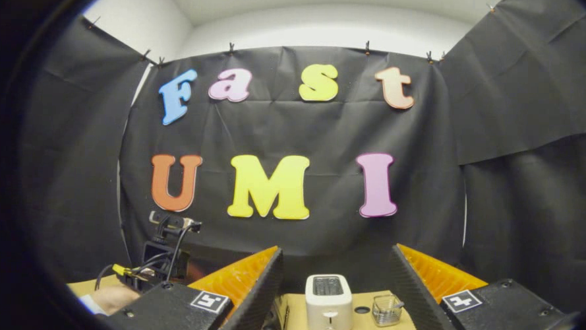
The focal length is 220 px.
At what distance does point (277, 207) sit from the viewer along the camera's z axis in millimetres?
899

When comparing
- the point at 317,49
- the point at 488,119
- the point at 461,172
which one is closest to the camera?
the point at 488,119

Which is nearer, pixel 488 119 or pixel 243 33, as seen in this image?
pixel 488 119

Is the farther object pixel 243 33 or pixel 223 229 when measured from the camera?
pixel 243 33

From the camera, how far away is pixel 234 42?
1.107 m

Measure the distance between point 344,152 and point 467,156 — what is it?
58.2 centimetres

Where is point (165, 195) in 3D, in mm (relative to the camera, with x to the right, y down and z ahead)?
(-675, 170, 947)

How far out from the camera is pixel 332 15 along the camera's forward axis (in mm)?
1128

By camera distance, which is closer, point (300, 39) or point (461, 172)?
point (461, 172)

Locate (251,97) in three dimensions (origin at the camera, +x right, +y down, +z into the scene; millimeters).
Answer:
(-220, -382, 1007)

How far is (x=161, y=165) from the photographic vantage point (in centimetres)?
98.0

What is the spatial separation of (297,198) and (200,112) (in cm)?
70.8

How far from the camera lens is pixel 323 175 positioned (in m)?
0.898

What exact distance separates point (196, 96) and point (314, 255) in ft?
3.565

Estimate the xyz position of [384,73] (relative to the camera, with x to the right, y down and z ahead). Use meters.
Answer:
(0.459, -0.551, 0.938)

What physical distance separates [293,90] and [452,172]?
905 millimetres

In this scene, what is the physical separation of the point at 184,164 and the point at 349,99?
88.1 centimetres

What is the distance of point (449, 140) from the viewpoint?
0.815 metres

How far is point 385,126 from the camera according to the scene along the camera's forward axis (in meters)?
0.902

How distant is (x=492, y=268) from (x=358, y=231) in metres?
0.646

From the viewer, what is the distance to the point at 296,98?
38.76 inches

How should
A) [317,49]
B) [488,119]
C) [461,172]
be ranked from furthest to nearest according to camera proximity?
1. [317,49]
2. [461,172]
3. [488,119]

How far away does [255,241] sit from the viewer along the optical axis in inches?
34.40
